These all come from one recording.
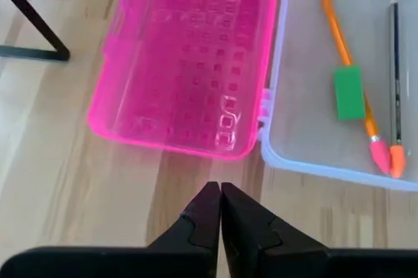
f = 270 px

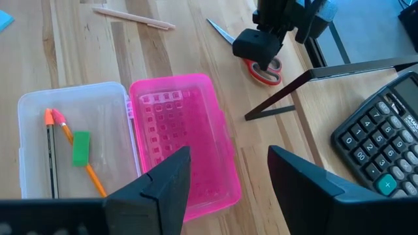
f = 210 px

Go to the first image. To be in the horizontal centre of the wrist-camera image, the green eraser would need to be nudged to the left.
